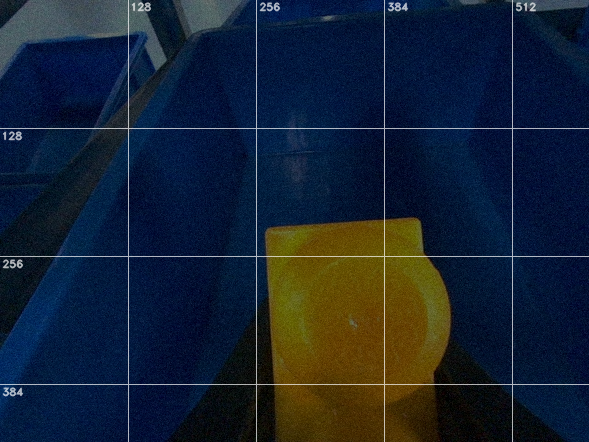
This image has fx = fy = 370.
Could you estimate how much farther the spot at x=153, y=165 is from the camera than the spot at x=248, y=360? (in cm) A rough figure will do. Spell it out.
twenty-one centimetres

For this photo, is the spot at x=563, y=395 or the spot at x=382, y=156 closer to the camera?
the spot at x=563, y=395

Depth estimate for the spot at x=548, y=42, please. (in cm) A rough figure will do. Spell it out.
thirty-two centimetres

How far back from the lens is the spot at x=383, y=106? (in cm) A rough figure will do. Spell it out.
forty-six centimetres

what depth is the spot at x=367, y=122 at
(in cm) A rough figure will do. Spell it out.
forty-eight centimetres

